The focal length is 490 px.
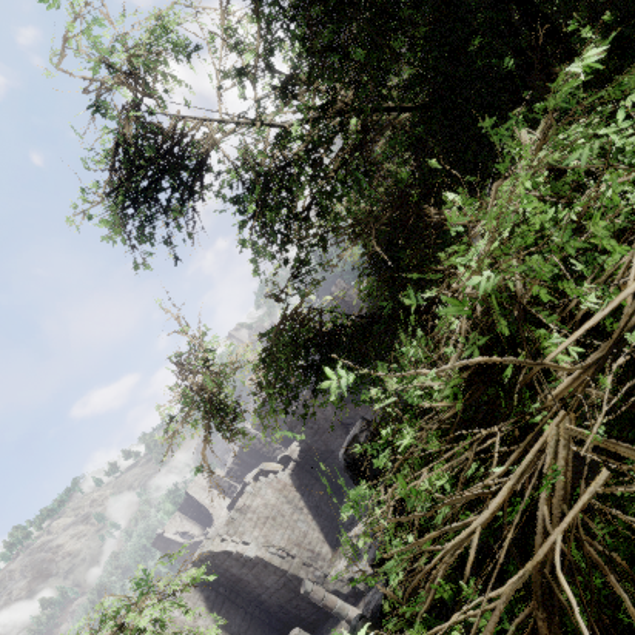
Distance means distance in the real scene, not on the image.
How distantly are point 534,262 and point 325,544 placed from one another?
30.7 metres

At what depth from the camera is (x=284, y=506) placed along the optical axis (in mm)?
29372

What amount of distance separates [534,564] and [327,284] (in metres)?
69.0

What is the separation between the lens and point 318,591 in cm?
1635

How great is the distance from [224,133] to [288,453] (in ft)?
96.3

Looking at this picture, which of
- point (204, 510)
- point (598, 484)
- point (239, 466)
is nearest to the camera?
point (598, 484)

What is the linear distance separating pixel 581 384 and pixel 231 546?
24021mm

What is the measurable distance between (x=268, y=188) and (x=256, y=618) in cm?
2554

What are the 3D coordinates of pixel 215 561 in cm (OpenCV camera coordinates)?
(-505, 1206, 2325)

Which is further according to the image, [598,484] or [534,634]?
[534,634]

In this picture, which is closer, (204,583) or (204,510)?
(204,583)

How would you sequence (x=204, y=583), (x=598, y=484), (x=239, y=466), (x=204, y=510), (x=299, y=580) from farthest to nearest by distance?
(x=204, y=510)
(x=239, y=466)
(x=204, y=583)
(x=299, y=580)
(x=598, y=484)

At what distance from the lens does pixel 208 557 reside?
2317 cm

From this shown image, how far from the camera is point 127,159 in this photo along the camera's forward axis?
13.2 feet

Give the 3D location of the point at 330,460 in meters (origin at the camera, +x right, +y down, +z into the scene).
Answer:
(0.85, 9.27, 30.91)

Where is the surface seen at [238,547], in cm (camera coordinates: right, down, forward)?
(-368, 1070, 2188)

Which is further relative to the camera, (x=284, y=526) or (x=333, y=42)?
(x=284, y=526)

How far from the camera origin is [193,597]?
2363 cm

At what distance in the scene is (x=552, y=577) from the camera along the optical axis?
0.99m

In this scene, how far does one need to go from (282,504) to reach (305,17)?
29.2 m

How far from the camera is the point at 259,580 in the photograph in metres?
22.5

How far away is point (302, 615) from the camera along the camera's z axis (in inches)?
898

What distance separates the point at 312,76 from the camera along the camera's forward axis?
3.54 metres
